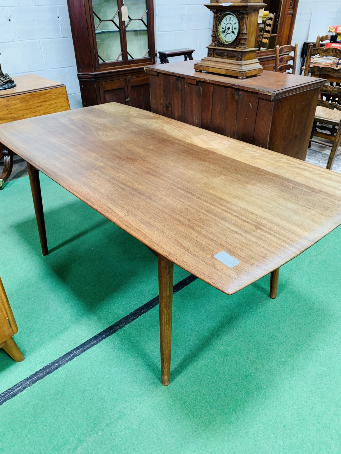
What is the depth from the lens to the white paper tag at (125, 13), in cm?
291.0
